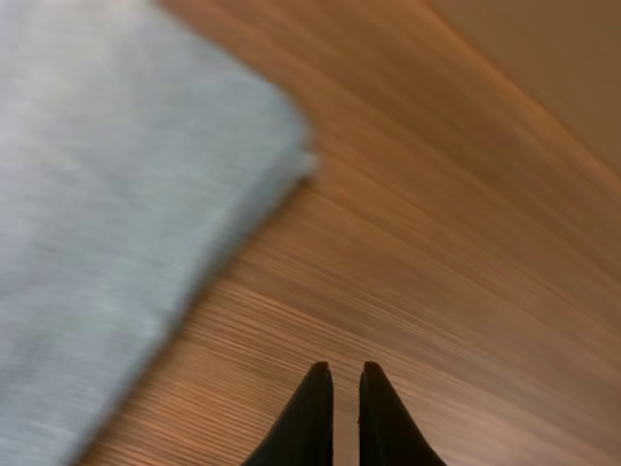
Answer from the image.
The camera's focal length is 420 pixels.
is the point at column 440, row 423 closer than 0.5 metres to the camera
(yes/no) yes
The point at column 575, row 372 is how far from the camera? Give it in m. ~0.305 metres
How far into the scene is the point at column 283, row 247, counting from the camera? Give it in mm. ~240 millimetres
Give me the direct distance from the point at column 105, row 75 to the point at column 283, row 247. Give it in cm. ~11.8 centimetres
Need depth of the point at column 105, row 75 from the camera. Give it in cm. ~19.1 centimetres
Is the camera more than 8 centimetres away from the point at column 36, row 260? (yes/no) yes
